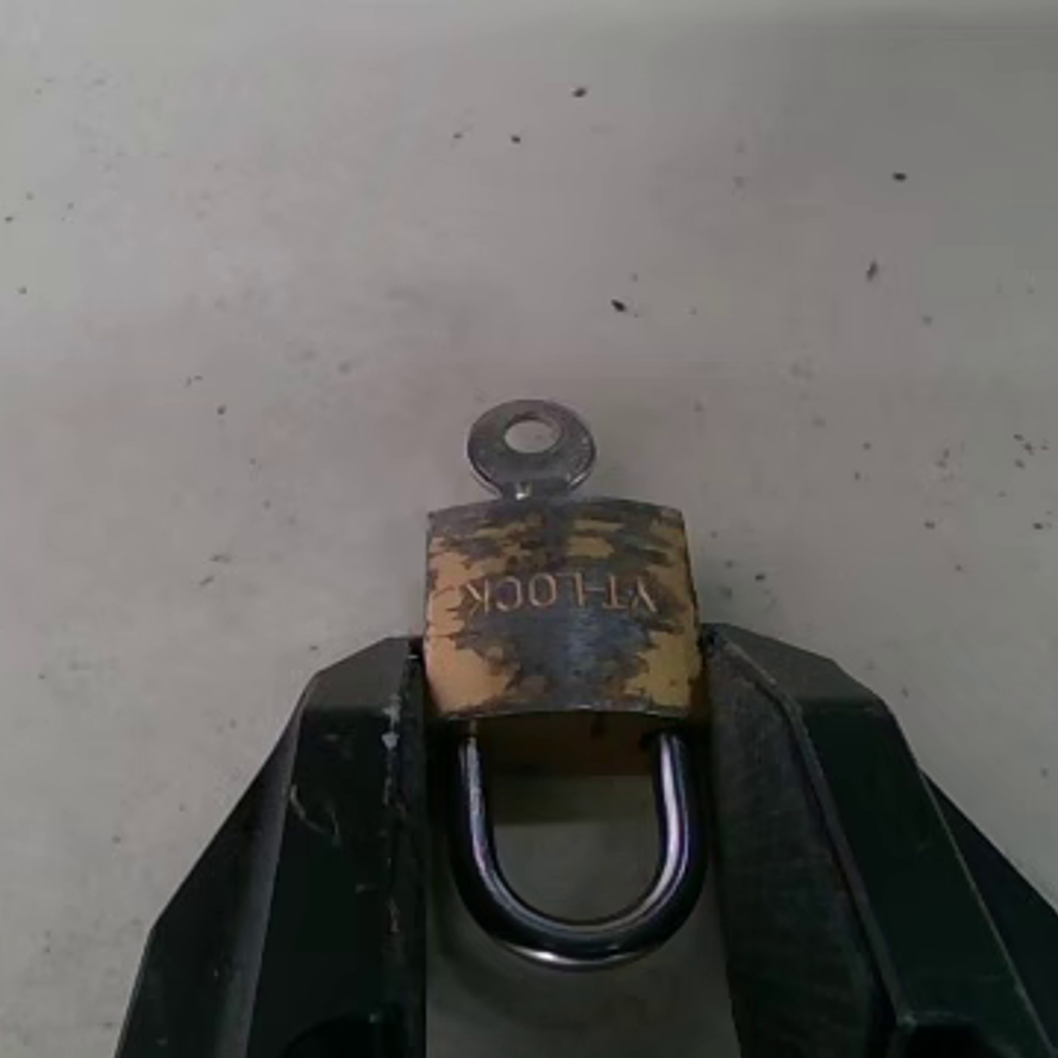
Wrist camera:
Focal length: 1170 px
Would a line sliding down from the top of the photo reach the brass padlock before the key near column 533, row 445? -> No.
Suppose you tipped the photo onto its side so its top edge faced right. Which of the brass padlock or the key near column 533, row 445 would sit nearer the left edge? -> The brass padlock.
